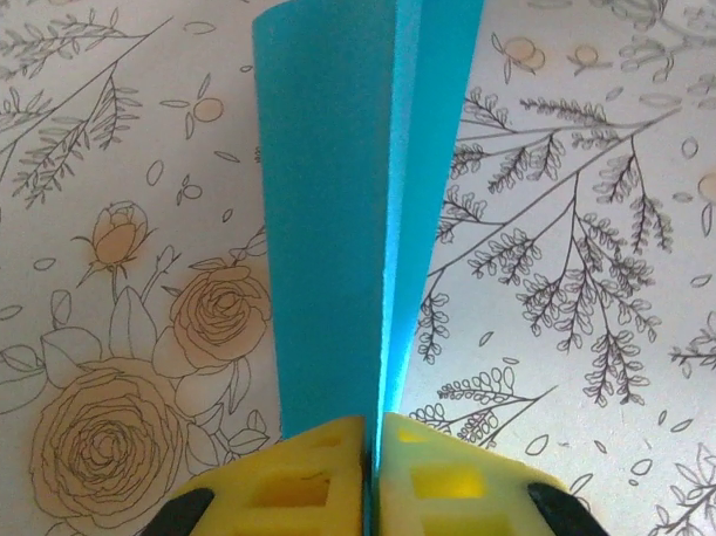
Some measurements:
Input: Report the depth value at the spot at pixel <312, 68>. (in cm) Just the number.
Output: 13.8
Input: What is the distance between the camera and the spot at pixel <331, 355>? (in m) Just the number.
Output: 0.113
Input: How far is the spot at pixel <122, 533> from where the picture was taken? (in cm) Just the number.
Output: 10.5
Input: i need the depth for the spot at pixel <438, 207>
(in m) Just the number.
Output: 0.127
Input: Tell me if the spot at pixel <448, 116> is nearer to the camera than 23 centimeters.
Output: Yes
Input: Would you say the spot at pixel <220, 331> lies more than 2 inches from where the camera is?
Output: Yes
